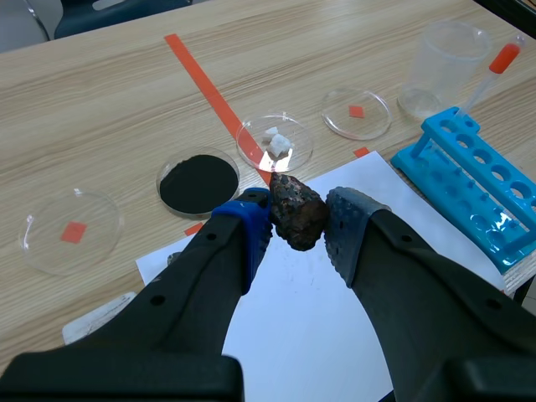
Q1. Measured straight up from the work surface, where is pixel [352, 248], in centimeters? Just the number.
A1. 18.3

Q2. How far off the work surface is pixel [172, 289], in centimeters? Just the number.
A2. 21.5

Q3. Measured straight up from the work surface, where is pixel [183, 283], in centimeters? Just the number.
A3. 21.4

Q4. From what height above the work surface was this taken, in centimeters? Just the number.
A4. 29.5

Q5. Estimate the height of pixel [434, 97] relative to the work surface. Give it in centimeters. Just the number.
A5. 3.6

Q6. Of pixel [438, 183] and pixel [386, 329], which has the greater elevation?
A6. pixel [386, 329]

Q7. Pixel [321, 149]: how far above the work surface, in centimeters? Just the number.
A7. 0.0

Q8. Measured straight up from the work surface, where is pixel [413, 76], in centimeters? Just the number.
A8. 4.8

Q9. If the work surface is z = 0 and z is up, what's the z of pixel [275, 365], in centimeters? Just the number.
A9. 0.0

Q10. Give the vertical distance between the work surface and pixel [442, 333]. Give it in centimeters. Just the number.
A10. 21.4

